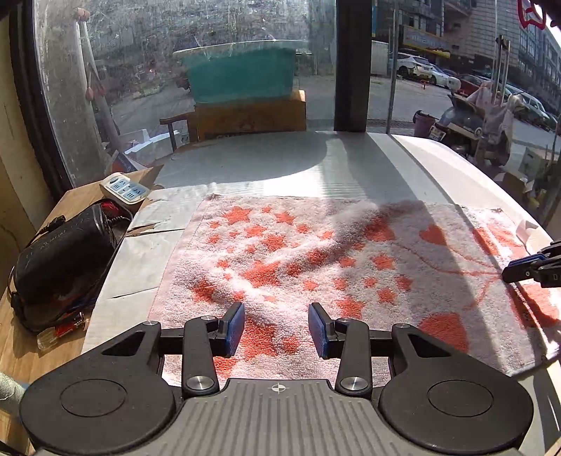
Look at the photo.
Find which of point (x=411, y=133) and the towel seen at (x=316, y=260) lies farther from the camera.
Point (x=411, y=133)

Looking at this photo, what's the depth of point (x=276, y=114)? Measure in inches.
24.5 in

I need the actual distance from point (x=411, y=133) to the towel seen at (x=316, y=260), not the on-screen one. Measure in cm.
359.1 cm

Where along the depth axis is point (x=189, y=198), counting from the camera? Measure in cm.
35.2 cm

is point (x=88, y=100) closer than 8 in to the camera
No

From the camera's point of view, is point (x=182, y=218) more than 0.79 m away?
No

